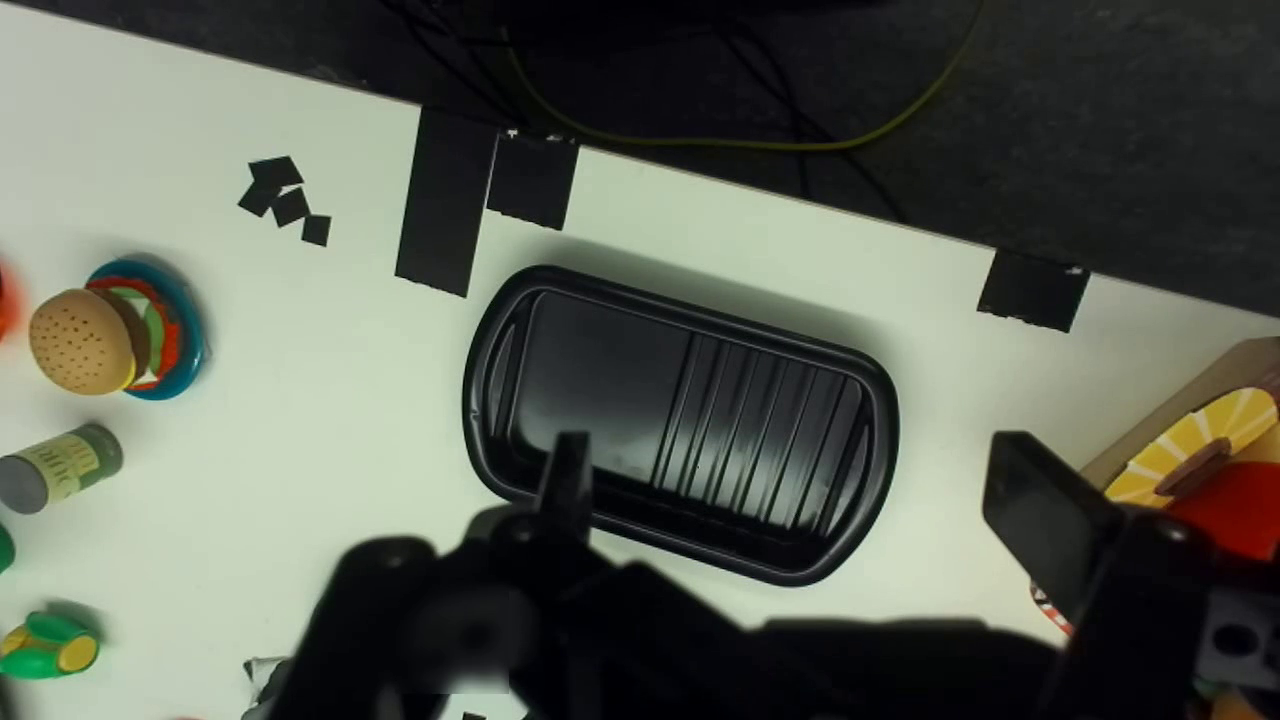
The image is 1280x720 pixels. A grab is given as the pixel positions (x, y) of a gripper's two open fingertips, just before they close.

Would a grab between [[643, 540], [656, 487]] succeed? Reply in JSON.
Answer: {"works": true}

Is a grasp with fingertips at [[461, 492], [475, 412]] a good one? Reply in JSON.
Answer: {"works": false, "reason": "finger_hits_object"}

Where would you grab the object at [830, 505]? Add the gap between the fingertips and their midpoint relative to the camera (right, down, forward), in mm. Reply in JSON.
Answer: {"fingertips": [[683, 346], [702, 276]], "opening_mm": 44, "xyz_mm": [29, -30, 432]}

